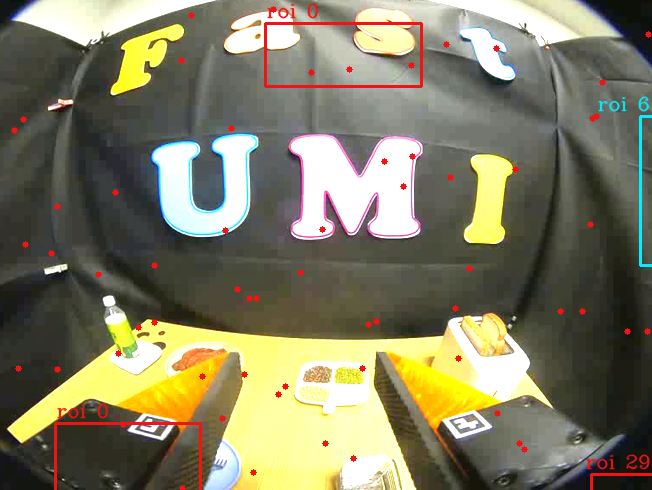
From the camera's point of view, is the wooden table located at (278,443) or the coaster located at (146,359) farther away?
The coaster is deeper.
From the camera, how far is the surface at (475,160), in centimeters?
About 74.7 centimetres from the camera.
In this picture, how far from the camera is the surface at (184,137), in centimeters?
Depth: 70.8 centimetres.
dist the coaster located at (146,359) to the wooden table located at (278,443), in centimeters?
Around 47.5 centimetres.
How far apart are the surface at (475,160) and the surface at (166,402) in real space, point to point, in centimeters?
Around 92.9 centimetres, point to point.
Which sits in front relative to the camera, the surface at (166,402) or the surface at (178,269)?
The closer one is the surface at (166,402).
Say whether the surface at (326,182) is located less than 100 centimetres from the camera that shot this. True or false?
true
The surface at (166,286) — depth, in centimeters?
I'd estimate 83.2 centimetres.
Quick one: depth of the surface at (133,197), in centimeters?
It's about 75.1 centimetres away.
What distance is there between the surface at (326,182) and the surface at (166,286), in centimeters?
Just about 65.2 centimetres.
